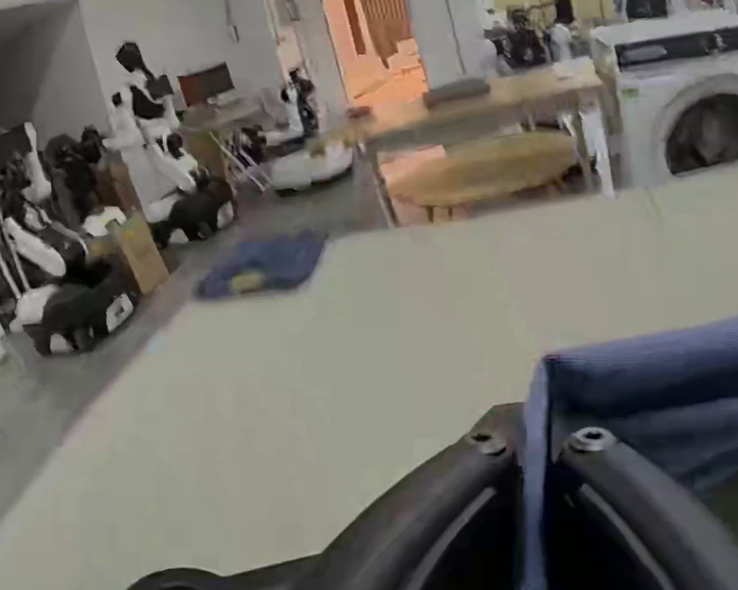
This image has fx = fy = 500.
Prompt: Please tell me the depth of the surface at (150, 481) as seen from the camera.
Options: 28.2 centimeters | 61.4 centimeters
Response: 61.4 centimeters

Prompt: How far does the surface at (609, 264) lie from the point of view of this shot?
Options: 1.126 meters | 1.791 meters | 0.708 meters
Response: 0.708 meters

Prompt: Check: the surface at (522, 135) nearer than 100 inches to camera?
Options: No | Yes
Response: Yes

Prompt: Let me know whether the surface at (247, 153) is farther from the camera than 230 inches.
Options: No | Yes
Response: No

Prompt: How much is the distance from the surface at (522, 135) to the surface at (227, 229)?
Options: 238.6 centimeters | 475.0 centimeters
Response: 238.6 centimeters

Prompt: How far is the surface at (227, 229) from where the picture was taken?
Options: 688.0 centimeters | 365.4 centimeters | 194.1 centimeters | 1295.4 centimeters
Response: 365.4 centimeters

